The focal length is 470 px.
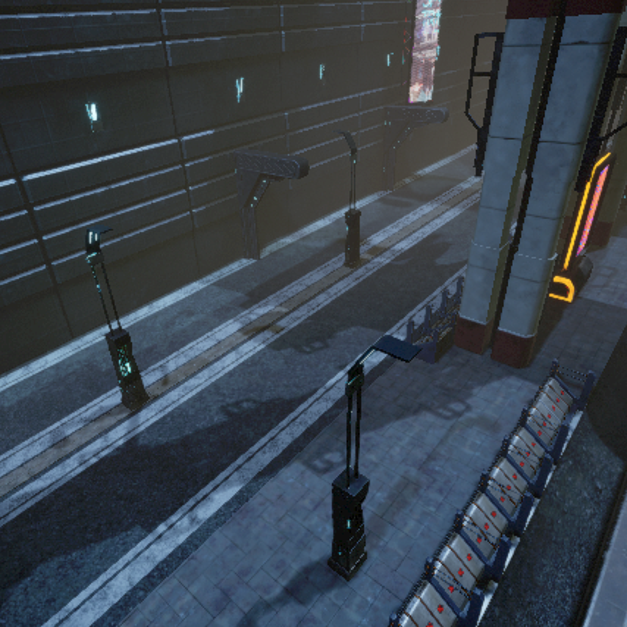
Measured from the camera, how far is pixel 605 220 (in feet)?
70.0

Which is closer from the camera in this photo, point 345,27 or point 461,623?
point 461,623

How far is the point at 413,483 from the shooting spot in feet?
36.9

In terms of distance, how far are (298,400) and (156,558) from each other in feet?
18.4

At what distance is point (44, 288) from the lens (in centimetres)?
1486

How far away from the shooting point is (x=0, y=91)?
40.6ft

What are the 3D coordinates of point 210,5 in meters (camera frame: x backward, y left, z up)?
(-16.74, 3.80, 11.22)

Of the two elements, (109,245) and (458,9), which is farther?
(458,9)

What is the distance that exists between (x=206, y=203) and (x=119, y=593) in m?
14.6

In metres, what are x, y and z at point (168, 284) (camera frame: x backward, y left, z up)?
(-19.17, 6.14, 1.23)

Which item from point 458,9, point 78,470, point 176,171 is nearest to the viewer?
point 78,470

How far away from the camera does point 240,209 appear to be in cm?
2064

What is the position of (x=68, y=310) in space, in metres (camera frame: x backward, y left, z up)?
(-15.98, 8.74, 0.11)

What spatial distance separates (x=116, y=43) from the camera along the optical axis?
14501 millimetres

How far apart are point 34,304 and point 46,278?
1016 mm

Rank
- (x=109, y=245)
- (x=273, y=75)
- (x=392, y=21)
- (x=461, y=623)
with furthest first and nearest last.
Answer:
(x=392, y=21)
(x=273, y=75)
(x=109, y=245)
(x=461, y=623)

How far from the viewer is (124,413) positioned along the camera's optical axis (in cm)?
1322

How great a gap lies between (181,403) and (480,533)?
8.40m

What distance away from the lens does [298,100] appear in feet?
72.0

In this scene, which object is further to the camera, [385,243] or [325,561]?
[385,243]

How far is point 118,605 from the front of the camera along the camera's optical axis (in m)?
8.81

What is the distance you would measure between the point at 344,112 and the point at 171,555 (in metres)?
22.0

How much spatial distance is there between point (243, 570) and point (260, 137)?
1701 cm
